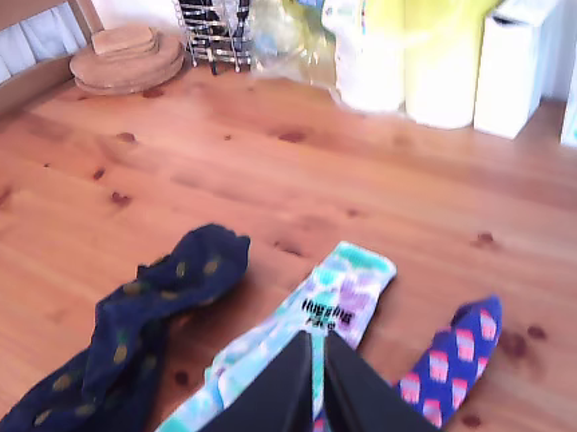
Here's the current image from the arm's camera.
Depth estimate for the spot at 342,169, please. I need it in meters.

Approx. 0.750 m.

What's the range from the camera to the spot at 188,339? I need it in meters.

Approx. 0.569 m.

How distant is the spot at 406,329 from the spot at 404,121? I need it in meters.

Approx. 0.364 m.

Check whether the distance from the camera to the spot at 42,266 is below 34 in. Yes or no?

Yes.

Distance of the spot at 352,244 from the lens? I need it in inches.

Approx. 25.2 in.

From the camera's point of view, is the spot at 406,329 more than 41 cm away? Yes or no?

Yes.

